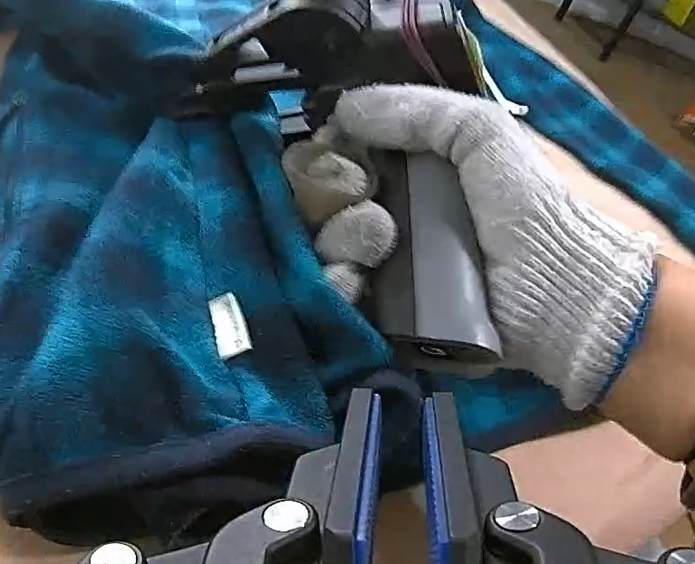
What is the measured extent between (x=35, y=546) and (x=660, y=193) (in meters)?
0.528

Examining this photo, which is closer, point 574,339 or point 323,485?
point 323,485

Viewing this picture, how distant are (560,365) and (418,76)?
12.5 cm

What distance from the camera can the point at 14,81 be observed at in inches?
11.21

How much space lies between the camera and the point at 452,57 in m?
0.205

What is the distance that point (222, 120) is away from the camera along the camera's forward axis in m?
0.270

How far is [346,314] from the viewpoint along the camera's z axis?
19.9cm

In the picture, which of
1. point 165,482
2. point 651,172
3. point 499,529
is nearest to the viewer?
point 499,529

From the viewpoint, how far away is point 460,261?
0.183 meters

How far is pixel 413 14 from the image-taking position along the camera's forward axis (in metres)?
0.211

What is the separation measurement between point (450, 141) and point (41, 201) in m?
0.179

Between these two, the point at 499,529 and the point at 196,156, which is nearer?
the point at 499,529

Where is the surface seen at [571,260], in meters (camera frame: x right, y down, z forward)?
(0.073, -0.007, 0.171)

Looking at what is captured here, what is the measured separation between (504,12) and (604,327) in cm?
70.6

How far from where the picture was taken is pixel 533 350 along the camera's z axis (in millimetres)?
181

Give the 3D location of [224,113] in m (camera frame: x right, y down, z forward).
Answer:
(-0.063, -0.084, 0.268)

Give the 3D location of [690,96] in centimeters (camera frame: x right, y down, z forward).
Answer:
(149.3, -82.1, 202.3)

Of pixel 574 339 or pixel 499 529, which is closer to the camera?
pixel 499 529

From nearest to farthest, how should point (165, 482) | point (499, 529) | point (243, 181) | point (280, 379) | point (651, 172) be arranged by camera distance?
point (499, 529) < point (165, 482) < point (280, 379) < point (243, 181) < point (651, 172)

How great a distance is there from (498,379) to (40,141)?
0.859 ft

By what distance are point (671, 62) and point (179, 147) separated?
113.50 inches

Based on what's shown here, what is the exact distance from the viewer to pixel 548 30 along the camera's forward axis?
72.14 inches

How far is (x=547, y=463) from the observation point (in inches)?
9.72
